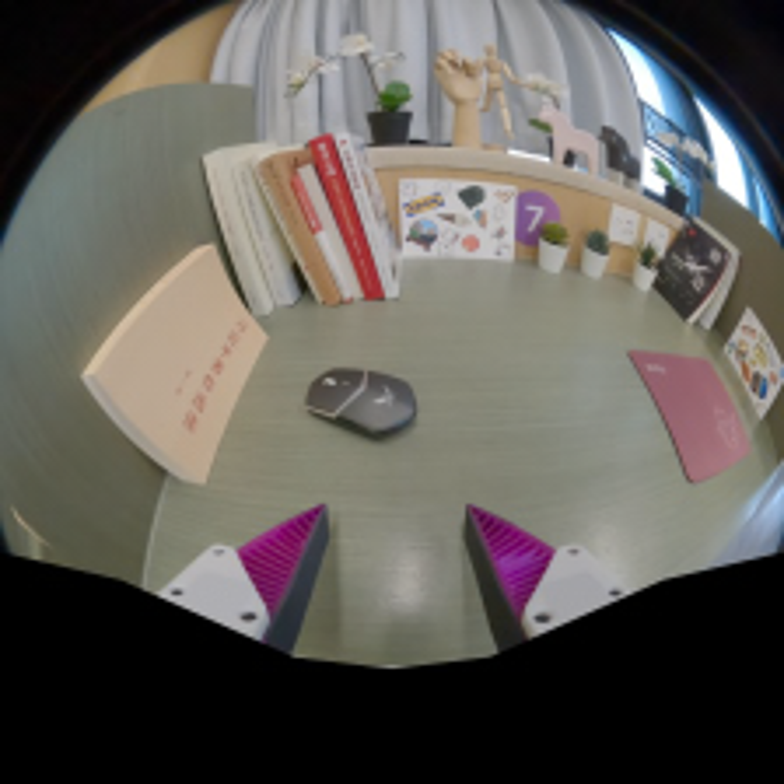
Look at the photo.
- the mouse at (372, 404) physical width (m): 0.053
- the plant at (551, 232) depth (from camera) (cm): 44.4
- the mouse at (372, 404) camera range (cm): 25.8
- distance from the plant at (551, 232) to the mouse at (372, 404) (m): 0.464
